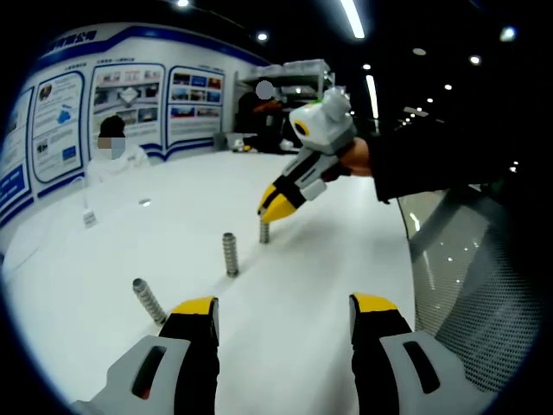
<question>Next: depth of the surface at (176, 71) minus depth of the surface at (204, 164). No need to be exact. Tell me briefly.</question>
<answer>The surface at (176, 71) is 25 inches farther back.</answer>
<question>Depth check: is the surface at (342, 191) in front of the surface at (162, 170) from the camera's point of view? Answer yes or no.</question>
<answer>yes</answer>
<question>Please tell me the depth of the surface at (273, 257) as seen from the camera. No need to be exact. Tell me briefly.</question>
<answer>Approximately 10 inches.</answer>
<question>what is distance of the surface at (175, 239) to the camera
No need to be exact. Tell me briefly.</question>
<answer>I'd estimate 10 inches.</answer>
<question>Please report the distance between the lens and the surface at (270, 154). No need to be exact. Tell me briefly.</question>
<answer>Approximately 49 inches.</answer>
